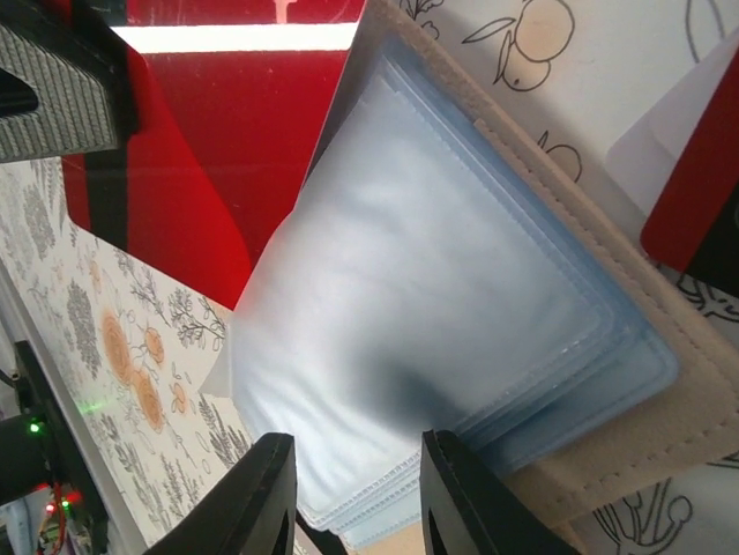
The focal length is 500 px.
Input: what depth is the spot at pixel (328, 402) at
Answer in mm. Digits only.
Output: 110
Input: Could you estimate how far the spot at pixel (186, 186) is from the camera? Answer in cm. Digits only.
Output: 10.1
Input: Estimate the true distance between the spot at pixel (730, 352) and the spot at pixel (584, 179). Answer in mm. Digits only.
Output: 30
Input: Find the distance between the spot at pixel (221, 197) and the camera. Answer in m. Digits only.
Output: 0.100
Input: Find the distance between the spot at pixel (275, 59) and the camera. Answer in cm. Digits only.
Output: 8.0
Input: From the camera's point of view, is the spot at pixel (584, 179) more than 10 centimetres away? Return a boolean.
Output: False
